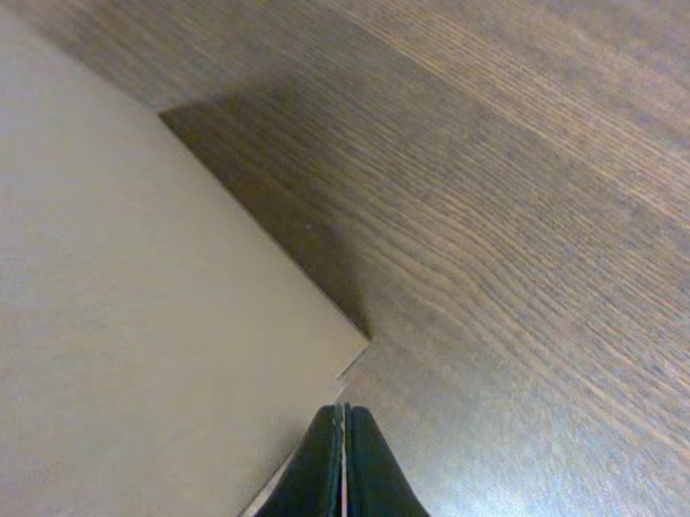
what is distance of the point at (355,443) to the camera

around 7.4 centimetres

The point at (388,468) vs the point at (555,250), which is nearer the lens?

the point at (388,468)

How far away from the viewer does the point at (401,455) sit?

around 25.1 centimetres

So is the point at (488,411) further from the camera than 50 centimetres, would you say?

no

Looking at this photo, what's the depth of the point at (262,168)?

around 27.1 centimetres

